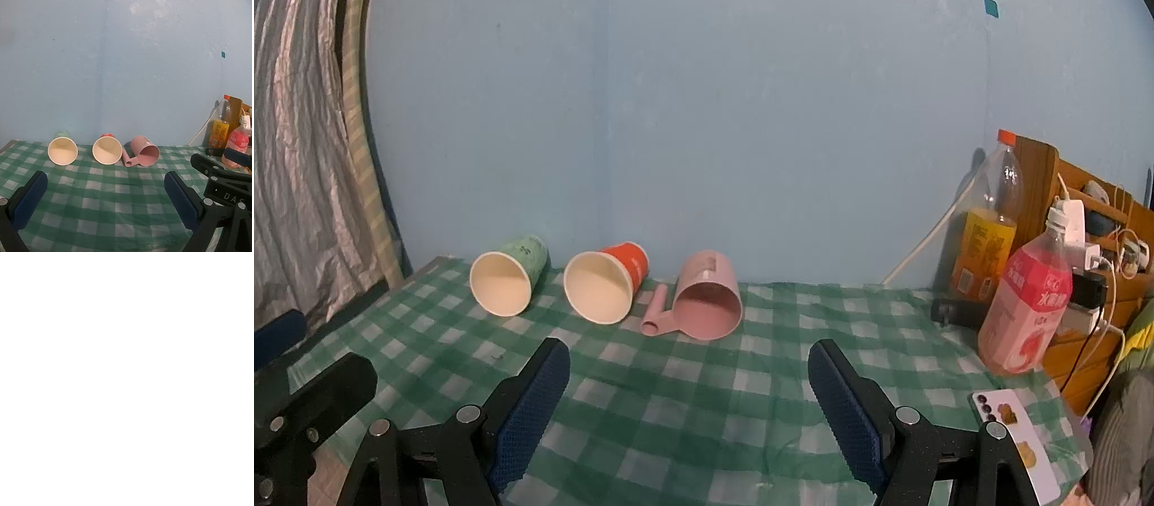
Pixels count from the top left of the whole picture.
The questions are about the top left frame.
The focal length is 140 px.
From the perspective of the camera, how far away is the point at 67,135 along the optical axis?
396mm

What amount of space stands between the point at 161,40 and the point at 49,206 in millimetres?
606

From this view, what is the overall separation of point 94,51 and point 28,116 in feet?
1.122

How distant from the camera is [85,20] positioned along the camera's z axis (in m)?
0.373

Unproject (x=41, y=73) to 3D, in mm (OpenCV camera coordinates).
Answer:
(-286, -187, 404)

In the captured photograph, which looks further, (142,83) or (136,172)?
(142,83)

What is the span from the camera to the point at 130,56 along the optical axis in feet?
1.469

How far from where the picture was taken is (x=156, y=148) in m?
0.424

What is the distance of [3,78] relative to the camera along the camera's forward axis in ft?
1.200

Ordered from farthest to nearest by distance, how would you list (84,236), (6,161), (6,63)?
(6,63)
(6,161)
(84,236)

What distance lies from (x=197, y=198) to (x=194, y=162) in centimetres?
10.1

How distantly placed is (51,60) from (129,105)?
0.322 m

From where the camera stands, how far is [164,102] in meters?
0.527

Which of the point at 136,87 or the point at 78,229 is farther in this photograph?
the point at 136,87

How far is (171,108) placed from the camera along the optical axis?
21.28 inches

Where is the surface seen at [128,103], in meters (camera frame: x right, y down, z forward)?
(0.011, -0.080, 0.502)

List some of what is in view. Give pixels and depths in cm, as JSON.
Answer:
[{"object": "green paper cup", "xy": [62, 150], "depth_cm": 39.9}, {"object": "handle", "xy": [129, 161], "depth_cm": 41.9}, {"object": "red paper cup", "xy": [107, 149], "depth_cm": 43.4}]

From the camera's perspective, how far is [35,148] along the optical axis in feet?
1.383
